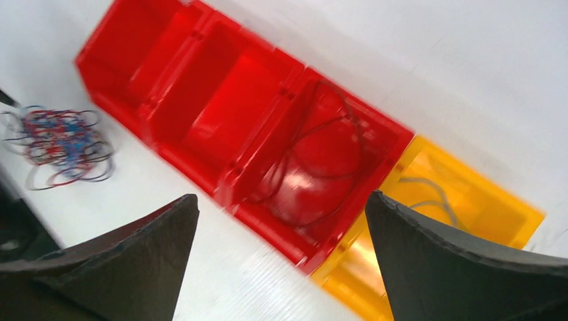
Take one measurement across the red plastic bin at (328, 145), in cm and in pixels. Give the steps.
Actual size ≈ 17.3 cm
Edges: (259, 234), (364, 103)
Size in the image = √((364 - 259)² + (234 - 103)²) = 168 px
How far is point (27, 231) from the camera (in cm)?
41.9
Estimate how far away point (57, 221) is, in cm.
41.7
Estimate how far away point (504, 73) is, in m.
0.318
